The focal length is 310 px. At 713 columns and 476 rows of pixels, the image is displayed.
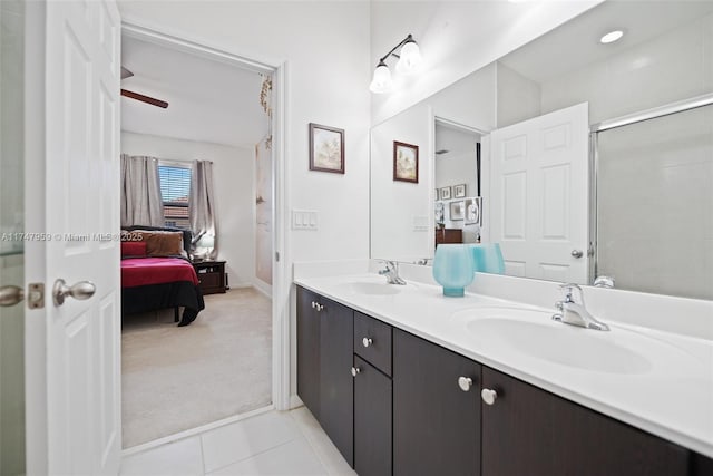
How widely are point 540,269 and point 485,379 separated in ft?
2.22

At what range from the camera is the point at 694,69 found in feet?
2.75

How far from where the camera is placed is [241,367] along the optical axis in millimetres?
2453

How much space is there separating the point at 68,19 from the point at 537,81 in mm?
1551

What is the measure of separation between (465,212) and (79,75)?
1.56 meters

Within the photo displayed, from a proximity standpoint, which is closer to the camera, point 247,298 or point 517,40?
point 517,40

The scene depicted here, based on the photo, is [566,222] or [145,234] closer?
[566,222]

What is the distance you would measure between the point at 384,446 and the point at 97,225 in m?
1.29

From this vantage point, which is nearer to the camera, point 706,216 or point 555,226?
point 706,216

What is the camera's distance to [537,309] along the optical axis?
112 cm

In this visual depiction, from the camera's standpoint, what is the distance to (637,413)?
0.48 meters

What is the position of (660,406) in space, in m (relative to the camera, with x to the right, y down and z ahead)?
(0.49, 0.27, 0.50)

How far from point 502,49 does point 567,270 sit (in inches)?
38.4

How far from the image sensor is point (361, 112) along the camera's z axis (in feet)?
7.09

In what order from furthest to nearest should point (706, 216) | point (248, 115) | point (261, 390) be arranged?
point (248, 115) → point (261, 390) → point (706, 216)

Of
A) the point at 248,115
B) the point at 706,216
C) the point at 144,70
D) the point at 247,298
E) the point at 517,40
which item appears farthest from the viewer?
the point at 247,298

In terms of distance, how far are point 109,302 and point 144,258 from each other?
11.6 ft

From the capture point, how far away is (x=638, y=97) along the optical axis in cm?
94

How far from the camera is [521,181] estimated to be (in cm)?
128

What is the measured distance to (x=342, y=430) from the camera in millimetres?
1345

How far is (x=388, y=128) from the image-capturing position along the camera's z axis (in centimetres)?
205

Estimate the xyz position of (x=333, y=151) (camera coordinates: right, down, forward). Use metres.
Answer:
(-0.15, -0.57, 2.02)

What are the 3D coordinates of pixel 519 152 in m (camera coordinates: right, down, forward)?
(0.68, -0.36, 1.29)
